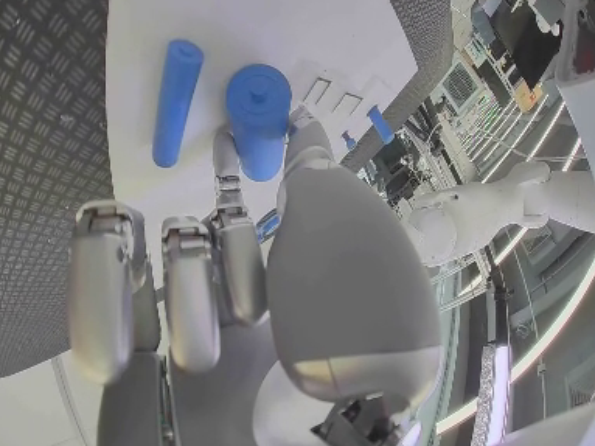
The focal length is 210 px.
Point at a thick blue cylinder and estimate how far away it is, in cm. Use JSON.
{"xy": [182, 62], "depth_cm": 6.5}
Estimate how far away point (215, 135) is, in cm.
12.8
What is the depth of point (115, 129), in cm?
8.1
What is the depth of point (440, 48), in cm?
27.8
